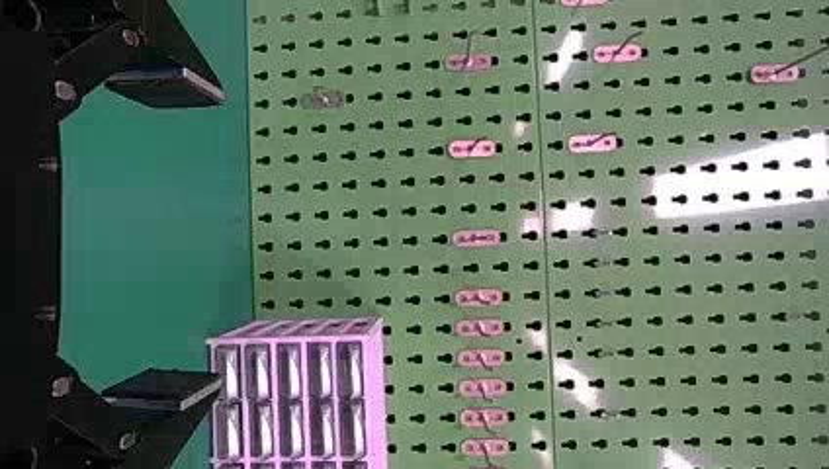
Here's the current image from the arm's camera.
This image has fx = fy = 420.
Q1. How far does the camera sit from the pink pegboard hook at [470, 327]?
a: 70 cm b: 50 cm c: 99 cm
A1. a

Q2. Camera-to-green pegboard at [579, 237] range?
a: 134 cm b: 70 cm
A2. b

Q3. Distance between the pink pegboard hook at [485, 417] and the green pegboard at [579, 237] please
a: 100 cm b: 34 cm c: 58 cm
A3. b

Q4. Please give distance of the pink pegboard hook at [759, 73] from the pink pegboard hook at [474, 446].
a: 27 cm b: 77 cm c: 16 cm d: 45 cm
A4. b

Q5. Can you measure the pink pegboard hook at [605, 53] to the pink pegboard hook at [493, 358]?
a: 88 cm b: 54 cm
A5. b

